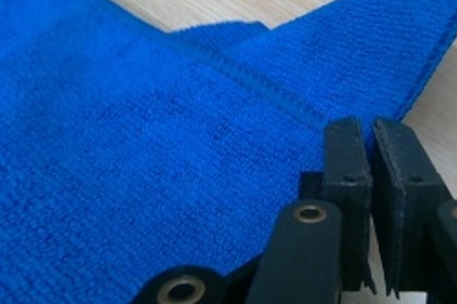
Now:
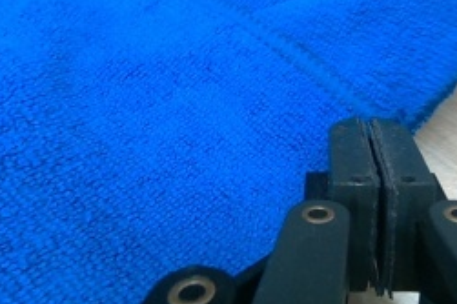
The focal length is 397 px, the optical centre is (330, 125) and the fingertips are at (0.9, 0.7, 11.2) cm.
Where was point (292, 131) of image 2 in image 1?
[253, 148]
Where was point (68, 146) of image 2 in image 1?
[40, 185]
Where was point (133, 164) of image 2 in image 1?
[104, 197]
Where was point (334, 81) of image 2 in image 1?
[293, 102]
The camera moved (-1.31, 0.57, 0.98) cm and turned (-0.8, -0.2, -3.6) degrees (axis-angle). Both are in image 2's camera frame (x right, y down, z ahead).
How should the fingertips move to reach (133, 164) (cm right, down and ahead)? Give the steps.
Same point in image 1: (104, 197)
Lens distortion: small
Without the rotation = (104, 197) rotated by (0.8, 0.2, 3.6) degrees = (102, 177)
Disparity in x = 102 − 133 = -31 px
Pixels from centre = 102 − 330 = -228 px
Depth = (focal length × move right − pixels from centre × move ahead) ÷ disparity = (397 × (-1.31) − (-228) × 0.98) ÷ (-31) = (-520.07 − (-223.44)) ÷ (-31) = -296.63 ÷ (-31) = 9.6 cm
Right of the camera = (x − centre x) × depth ÷ focal length = (133 − 330) × 9.6 ÷ 397 = -4.8 cm
Down from the camera = (y − centre y) × depth ÷ focal length = (164 − 125) × 9.6 ÷ 397 = 0.9 cm
Offset = (right, down, depth) − fingertips = (-4.8, 0.9, 9.6) − (0.9, 0.7, 11.2) = (-5.7, 0.2, -1.6) cm
Would the fingertips close on that exact spot? no
